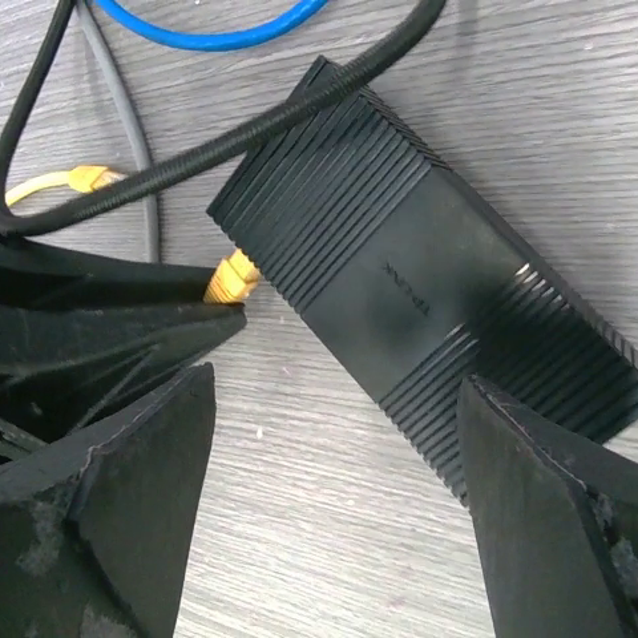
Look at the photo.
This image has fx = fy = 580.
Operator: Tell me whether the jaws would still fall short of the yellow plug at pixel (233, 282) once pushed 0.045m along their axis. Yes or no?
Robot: Yes
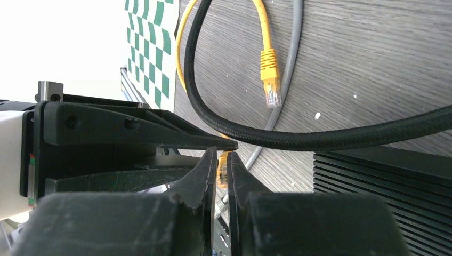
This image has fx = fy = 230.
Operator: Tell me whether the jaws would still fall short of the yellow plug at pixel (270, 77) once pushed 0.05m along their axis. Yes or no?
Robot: Yes
